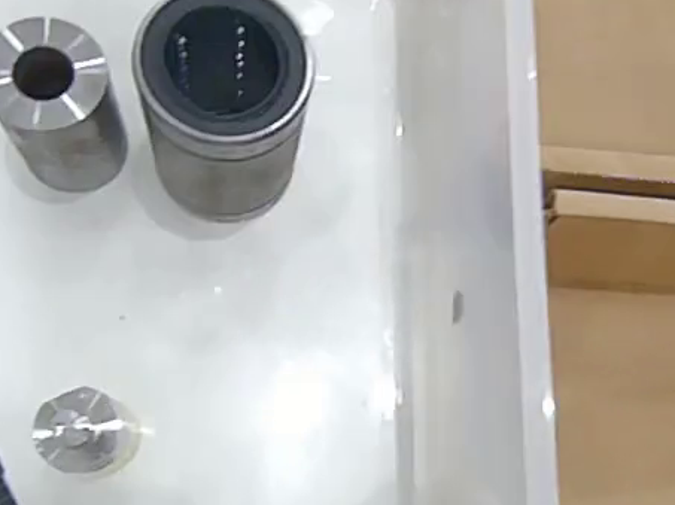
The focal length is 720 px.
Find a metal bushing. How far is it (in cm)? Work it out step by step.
Pixel: (224, 70)
Endpoints: (146, 120), (312, 82)
Apparent size = √((312 - 146)² + (120 - 82)²) = 170 px
Physical size ≈ 4.8 cm
Distance from the camera = focal length × physical size / apparent size = 720 × 4.8 / 170 = 20.3 cm
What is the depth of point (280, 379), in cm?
26.5
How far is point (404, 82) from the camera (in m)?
0.290
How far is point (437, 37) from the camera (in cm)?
26.2
